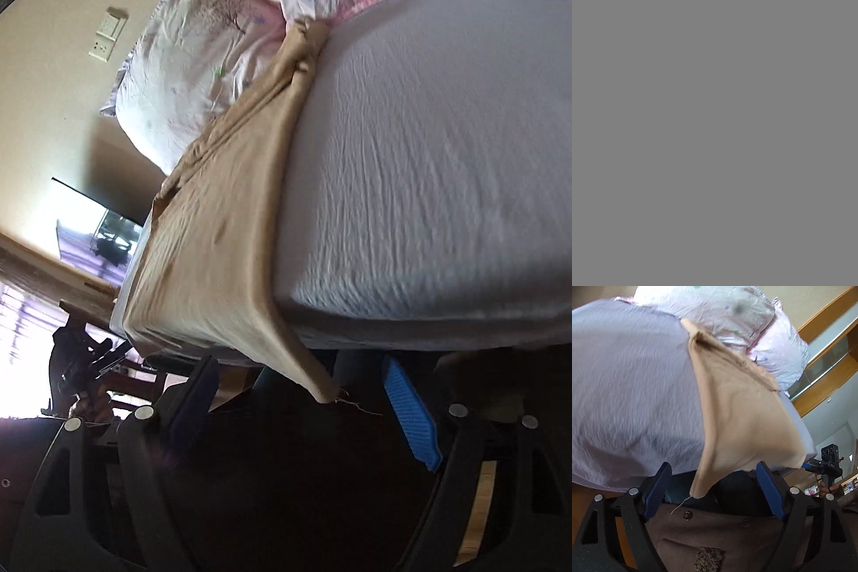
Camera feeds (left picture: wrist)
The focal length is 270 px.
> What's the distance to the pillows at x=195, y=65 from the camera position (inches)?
Approx. 14.2 inches
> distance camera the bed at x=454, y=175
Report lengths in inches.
Approx. 2.8 inches
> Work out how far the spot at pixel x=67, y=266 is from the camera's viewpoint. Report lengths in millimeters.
Approx. 2482 millimeters
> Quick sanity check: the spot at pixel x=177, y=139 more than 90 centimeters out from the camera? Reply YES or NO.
NO
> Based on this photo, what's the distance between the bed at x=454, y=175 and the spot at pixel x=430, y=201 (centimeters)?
Approx. 1.3 centimeters
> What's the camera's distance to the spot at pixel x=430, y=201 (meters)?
Approx. 0.077 meters
